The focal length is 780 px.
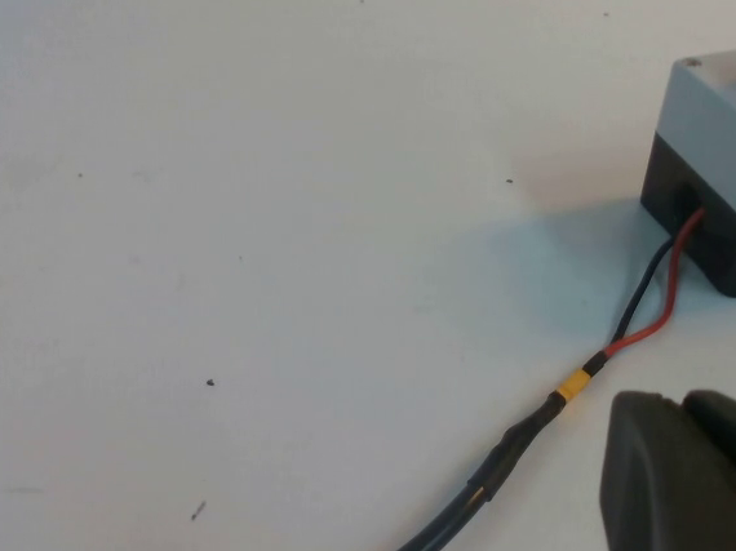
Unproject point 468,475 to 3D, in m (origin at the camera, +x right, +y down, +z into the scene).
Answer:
(0.032, 0.064, 0.252)

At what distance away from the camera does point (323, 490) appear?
9.96 inches

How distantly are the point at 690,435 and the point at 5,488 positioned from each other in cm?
23.7

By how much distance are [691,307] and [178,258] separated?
0.213 meters

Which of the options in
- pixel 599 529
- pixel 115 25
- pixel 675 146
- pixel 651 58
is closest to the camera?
pixel 599 529

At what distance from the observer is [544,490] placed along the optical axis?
0.246 meters

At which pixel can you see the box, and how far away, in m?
[723,112], 0.282 m

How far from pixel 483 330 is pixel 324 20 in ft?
0.998

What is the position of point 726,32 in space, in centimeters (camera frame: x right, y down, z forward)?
(20.8, -14.1, 45.9)

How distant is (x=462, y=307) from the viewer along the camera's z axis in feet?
1.016

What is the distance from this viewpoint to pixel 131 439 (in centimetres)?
27.5

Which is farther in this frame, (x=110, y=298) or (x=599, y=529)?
(x=110, y=298)

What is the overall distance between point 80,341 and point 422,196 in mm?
162

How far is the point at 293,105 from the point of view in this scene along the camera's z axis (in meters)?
0.442

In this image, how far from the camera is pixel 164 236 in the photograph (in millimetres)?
362

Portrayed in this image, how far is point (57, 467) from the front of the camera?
26.9cm

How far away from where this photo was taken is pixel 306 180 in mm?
386

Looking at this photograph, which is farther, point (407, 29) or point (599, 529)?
point (407, 29)
